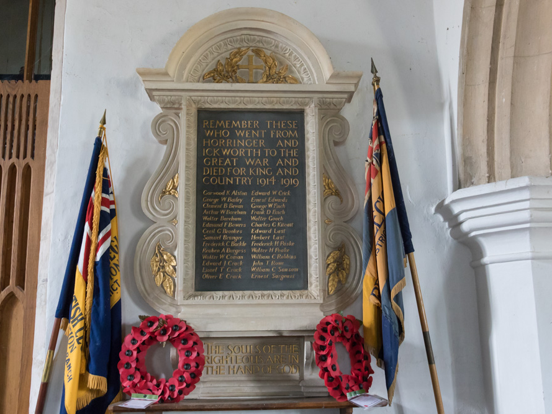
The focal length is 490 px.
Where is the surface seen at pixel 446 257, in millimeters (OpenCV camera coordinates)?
(993, 294, 2856)

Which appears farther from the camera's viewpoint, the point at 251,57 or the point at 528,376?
the point at 251,57

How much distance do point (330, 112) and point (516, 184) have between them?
109 cm

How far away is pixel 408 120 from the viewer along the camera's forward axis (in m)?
3.02

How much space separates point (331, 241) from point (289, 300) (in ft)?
1.35

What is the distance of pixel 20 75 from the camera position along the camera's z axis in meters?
3.60

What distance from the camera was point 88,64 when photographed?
9.81 feet

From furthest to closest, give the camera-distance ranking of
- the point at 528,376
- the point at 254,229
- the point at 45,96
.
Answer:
1. the point at 45,96
2. the point at 254,229
3. the point at 528,376

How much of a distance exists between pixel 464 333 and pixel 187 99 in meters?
2.05

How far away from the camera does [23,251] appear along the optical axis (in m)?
3.13

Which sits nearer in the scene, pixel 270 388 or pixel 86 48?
pixel 270 388

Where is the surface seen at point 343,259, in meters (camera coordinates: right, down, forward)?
(0.38, 0.29, 2.75)

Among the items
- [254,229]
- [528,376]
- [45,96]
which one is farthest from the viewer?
[45,96]

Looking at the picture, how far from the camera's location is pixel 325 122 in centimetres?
288

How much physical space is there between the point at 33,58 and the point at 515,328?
3439 millimetres

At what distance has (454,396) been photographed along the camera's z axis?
2.68 meters

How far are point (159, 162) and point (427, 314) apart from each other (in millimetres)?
1768

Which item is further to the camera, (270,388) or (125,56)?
(125,56)

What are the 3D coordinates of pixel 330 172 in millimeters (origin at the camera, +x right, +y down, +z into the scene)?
(316, -201, 2837)

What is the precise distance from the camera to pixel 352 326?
2482 mm

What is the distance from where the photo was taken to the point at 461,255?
2852mm

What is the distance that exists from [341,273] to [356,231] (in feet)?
0.88

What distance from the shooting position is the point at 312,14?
313 cm
